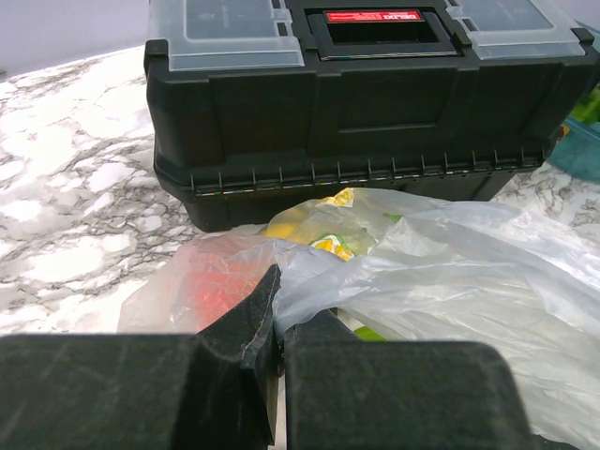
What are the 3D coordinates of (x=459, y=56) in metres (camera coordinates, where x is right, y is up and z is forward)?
(0.132, 0.145, 0.305)

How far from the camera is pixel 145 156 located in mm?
487

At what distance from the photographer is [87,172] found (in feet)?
1.53

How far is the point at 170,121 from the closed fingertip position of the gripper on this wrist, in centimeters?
19.5

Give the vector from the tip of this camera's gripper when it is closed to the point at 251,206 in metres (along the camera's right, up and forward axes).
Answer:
(-0.048, 0.043, 0.245)

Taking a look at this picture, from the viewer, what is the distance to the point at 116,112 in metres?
0.53

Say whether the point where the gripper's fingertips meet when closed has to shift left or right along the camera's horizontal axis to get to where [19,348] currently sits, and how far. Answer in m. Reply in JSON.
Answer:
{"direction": "left", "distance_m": 0.019}

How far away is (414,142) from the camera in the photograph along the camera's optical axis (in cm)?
34.7

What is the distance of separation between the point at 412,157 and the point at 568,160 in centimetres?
32.3

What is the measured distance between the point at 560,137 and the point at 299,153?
0.951 ft

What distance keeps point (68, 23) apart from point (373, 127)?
52.0 cm

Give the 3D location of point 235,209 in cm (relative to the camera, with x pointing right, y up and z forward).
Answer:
(-7.1, 2.1, 39.2)

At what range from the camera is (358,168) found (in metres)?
0.35

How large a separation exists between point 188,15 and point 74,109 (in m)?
0.32

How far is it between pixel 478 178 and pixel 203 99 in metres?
0.30

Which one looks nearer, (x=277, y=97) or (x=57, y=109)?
(x=277, y=97)

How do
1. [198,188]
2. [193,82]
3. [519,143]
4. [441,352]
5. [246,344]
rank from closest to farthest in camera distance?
[441,352]
[246,344]
[193,82]
[198,188]
[519,143]

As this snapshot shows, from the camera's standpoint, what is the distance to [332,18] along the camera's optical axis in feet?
1.06

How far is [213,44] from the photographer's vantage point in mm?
286

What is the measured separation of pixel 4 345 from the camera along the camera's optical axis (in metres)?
0.03

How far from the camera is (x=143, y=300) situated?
0.38 meters

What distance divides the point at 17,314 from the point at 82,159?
0.683 ft

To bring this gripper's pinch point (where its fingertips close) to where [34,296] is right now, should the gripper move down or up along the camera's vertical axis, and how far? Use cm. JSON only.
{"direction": "down", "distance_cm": 5.1}

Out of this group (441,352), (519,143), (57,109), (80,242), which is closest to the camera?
(441,352)

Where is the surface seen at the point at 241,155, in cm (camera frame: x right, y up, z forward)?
(-5.4, 6.6, 32.5)

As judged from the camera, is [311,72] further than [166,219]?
No
